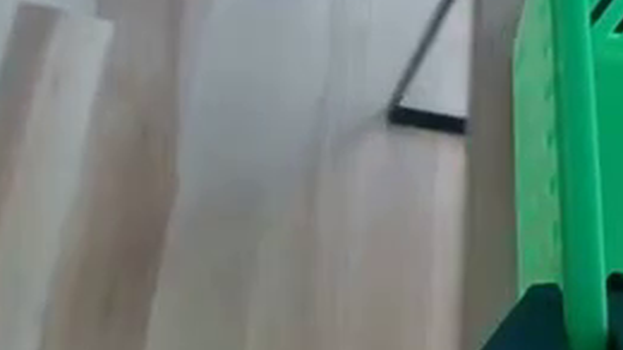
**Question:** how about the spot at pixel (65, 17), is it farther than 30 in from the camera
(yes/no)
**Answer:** no

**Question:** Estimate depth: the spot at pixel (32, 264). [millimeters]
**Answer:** 385 mm

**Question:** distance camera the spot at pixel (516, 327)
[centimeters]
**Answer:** 8.6 cm

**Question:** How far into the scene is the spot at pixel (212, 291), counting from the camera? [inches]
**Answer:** 15.5 in

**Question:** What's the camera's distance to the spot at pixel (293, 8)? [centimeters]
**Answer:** 45.6 cm

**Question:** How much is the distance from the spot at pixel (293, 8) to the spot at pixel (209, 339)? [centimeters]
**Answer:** 18.9 cm

